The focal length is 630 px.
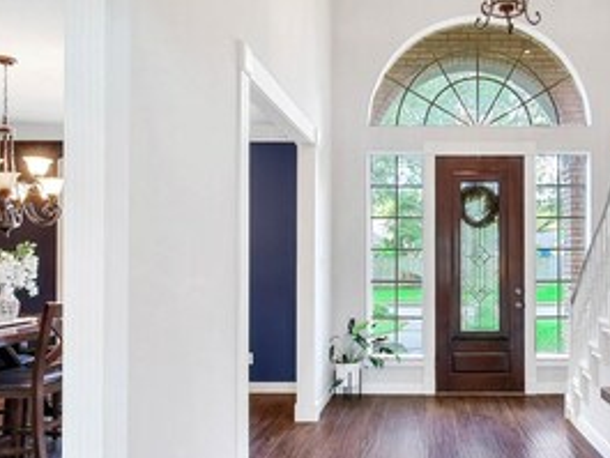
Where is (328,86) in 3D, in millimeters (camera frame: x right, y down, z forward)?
(281, -1357, 6228)

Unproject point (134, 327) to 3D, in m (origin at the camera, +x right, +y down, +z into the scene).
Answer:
(-0.52, 0.33, 2.16)

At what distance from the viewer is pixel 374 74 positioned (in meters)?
6.51

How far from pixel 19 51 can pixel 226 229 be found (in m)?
2.86

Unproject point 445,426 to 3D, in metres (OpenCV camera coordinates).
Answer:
(1.17, 1.63, 4.94)

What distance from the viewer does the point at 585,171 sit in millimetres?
6064

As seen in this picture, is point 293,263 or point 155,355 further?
point 293,263

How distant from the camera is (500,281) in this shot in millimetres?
6146

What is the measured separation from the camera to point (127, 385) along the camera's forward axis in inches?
83.0

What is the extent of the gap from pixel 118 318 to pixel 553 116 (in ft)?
17.8

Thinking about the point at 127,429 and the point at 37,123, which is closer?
the point at 127,429

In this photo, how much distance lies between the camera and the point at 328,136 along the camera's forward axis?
6261 mm

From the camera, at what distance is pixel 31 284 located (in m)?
5.70

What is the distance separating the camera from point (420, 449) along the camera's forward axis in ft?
14.2

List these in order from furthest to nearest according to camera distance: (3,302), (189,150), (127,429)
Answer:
1. (3,302)
2. (189,150)
3. (127,429)

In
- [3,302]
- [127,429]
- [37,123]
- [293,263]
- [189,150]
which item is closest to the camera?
[127,429]

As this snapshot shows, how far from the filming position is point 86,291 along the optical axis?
2116mm

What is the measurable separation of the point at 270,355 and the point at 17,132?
149 inches

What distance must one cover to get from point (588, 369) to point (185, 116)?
11.5 feet

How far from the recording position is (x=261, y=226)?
6527 millimetres

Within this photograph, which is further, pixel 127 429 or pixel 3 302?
pixel 3 302

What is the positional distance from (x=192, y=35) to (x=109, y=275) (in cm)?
110

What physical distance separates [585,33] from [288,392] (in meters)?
4.77
